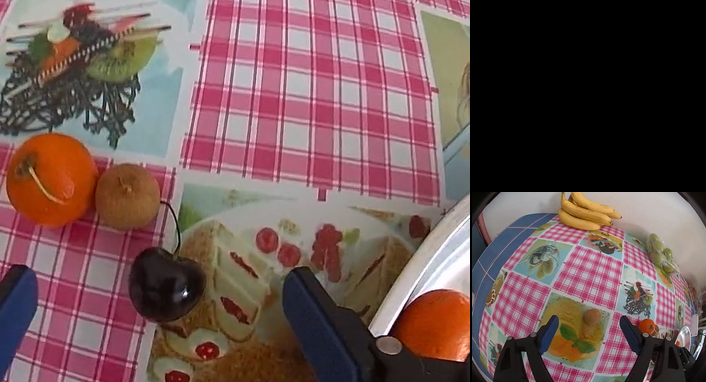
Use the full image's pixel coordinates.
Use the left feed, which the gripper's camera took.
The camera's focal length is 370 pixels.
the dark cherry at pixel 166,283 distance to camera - 121 millimeters
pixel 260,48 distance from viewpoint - 171 millimeters
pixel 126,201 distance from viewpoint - 127 millimeters
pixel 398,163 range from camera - 160 millimeters
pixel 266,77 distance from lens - 167 millimeters
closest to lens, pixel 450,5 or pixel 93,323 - pixel 93,323
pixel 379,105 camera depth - 168 millimeters
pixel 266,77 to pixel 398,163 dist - 74 millimeters
